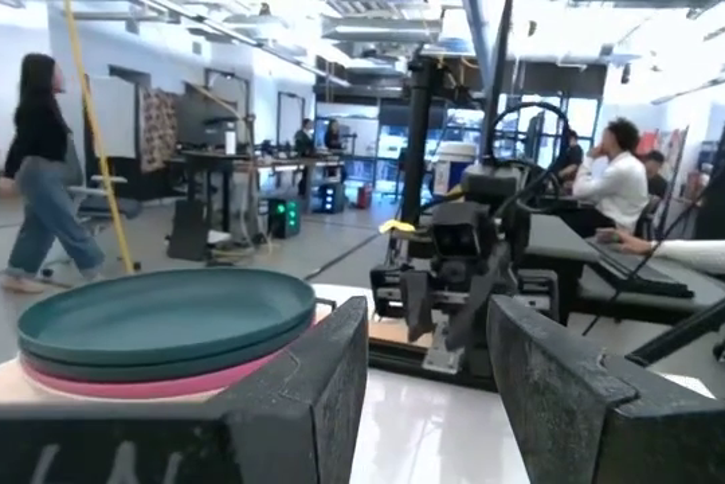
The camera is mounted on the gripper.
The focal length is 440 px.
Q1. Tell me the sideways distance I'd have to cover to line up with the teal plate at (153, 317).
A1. My estimate is 8.2 inches to the left.

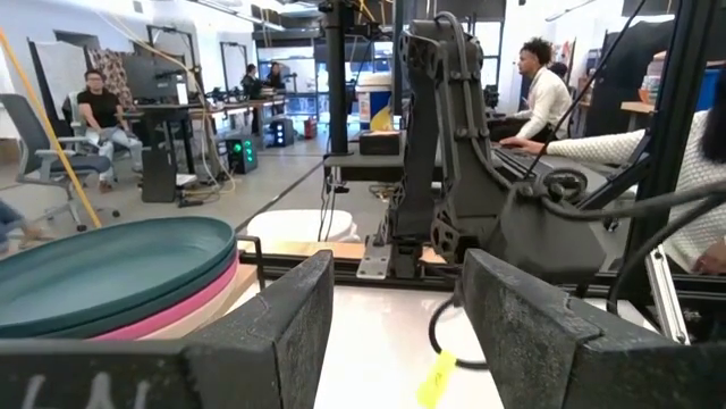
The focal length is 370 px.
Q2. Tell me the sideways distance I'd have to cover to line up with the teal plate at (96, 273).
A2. My estimate is 10.2 inches to the left.

